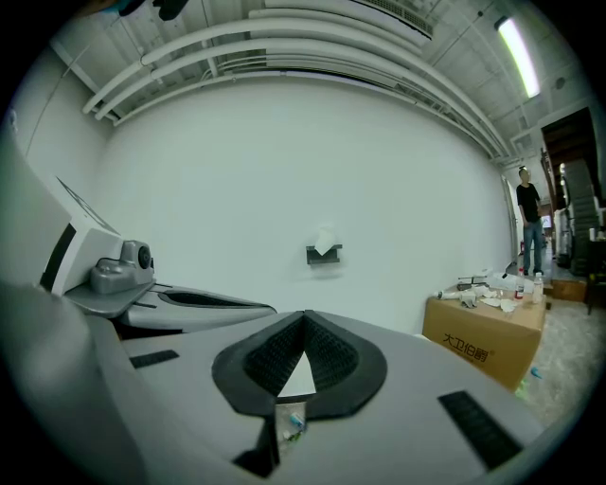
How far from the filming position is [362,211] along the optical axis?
2.667 ft

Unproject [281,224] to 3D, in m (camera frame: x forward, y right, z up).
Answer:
(0.740, -0.118, 0.083)

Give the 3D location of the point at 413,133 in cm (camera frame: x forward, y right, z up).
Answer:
(93.0, 100.0, 98.7)

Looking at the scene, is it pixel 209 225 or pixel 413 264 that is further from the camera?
pixel 413 264

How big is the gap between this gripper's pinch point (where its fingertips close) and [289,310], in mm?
729

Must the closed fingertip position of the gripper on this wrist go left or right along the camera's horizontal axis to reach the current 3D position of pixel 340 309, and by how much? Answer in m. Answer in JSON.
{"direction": "right", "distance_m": 0.220}

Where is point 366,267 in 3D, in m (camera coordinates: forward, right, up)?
(0.807, 0.375, -0.161)

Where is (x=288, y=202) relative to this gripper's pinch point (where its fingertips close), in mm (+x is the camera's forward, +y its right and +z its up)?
(635, -77, 258)

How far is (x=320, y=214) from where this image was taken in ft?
2.543

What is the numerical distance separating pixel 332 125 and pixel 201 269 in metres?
1.218

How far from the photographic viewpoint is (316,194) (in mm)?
773

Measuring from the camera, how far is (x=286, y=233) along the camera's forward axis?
74.5 cm

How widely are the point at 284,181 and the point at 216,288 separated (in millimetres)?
698

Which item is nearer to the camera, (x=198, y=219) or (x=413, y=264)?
(x=198, y=219)

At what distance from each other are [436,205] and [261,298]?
1459 mm

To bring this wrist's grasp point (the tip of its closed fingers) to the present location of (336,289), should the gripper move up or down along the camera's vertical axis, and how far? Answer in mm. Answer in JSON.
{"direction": "down", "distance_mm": 225}

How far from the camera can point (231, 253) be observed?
27.66 inches

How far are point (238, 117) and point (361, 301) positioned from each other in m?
1.389

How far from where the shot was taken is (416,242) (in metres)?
0.861

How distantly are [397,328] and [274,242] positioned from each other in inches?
40.60

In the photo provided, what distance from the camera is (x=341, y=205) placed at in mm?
795

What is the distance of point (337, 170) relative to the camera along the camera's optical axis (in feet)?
2.620

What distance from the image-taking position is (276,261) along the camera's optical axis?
74.0cm

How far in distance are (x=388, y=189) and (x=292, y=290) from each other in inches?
34.79

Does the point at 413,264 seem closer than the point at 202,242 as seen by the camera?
No
